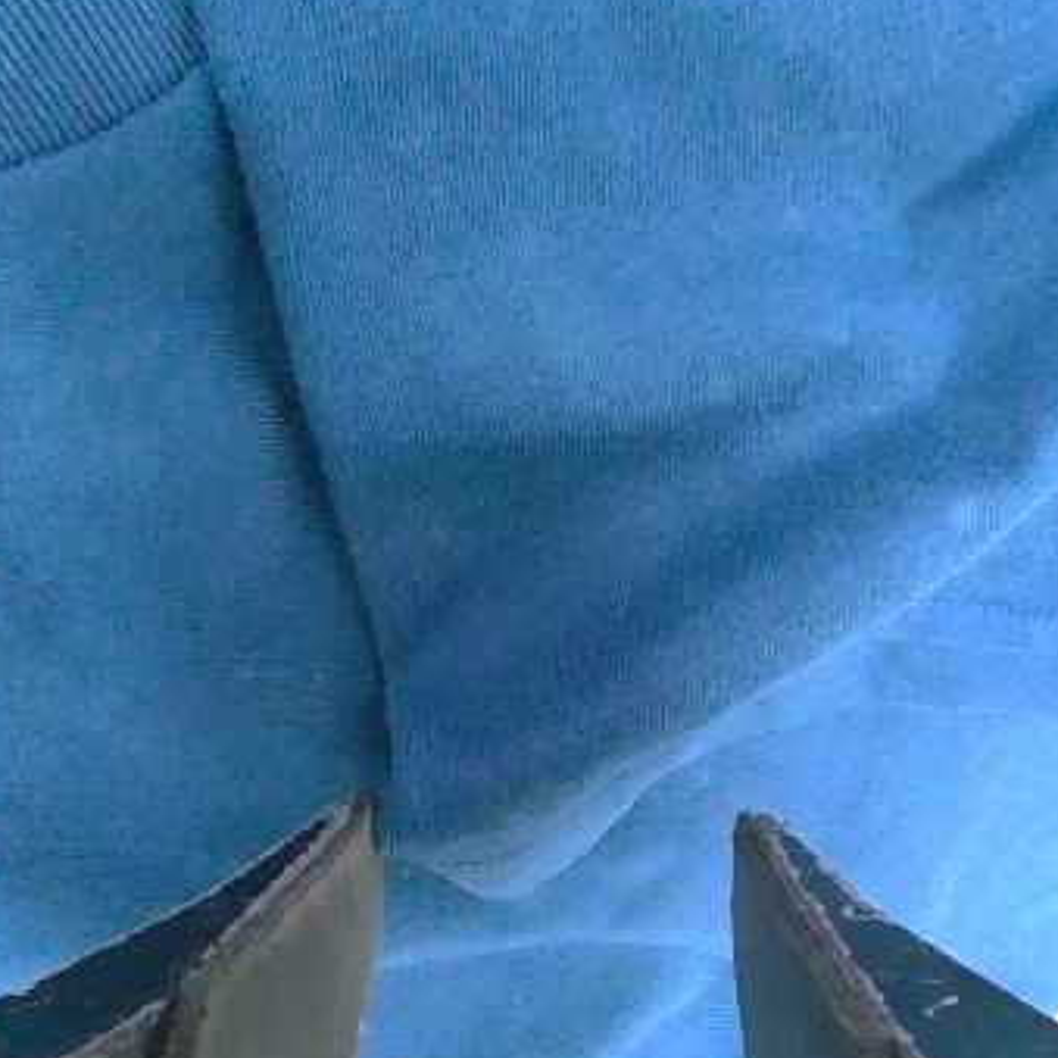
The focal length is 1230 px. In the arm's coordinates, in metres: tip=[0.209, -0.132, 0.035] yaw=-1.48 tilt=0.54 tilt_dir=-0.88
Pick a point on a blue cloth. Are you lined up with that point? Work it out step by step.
Blue cloth: pixel (591, 397)
Spot straight below the gripper: (527, 793)
Offset right in the picture ≈ 0.012 m
Offset up in the picture ≈ 0.048 m
Picture right, in the arm's axes = (cos(yaw), sin(yaw)) = (cos(-1.48), sin(-1.48)) = (0.091, -0.996)
Picture up, in the arm's axes = (-sin(yaw), cos(yaw)) = (0.996, 0.091)
Move = offset right * picture right + offset up * picture up = 0.012 * (0.091, -0.996) + 0.048 * (0.996, 0.091) = (0.049, -0.008) m
New position = tip + move = (0.209, -0.132) + (0.049, -0.008) = (0.258, -0.140) m
Length of the move = sqrt(0.049^2 + (-0.008)^2) = 0.050 m
Lined up (within 0.02 m)? 0.050 >= 0.02, so no
